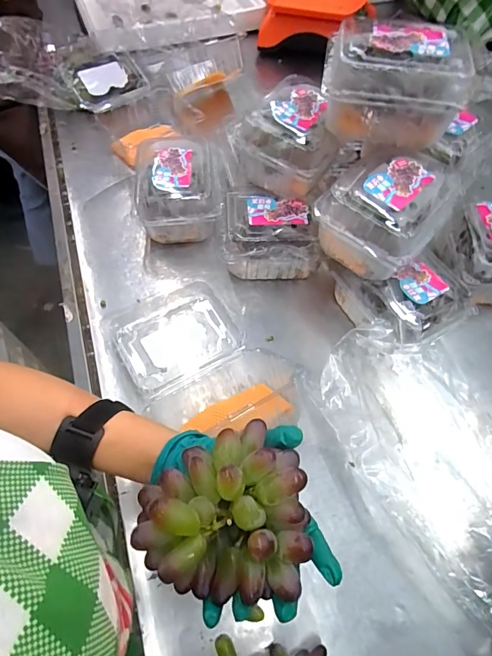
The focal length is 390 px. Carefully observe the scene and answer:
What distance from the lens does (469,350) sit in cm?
61.7

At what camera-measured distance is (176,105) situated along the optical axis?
2.922ft

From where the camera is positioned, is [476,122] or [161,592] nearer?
[161,592]

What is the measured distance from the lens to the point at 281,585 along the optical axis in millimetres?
239

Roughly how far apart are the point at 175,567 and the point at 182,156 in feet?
1.98

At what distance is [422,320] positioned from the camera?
51.7 centimetres

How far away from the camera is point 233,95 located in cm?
96.7

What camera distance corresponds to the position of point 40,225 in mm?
1469

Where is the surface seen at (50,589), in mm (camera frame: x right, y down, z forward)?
(-89, 119, 177)

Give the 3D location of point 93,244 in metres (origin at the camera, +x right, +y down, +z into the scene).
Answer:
(-0.270, -0.148, 0.692)

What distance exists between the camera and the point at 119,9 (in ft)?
3.31

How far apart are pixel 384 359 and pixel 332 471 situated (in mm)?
169

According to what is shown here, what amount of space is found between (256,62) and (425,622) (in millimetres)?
1252

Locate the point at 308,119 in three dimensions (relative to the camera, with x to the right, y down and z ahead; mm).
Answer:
(91, -302, 565)

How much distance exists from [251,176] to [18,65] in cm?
50.0

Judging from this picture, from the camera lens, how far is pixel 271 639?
422 millimetres

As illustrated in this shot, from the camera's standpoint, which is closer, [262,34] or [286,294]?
[286,294]

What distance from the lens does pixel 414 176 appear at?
0.51 meters

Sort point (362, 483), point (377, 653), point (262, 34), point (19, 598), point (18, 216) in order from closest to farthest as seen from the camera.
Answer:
point (19, 598)
point (377, 653)
point (362, 483)
point (262, 34)
point (18, 216)

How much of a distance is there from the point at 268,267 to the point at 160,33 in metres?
0.78

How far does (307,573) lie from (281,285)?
415 mm

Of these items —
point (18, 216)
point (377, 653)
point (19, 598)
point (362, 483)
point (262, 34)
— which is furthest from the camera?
point (18, 216)

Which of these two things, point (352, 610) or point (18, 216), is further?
point (18, 216)
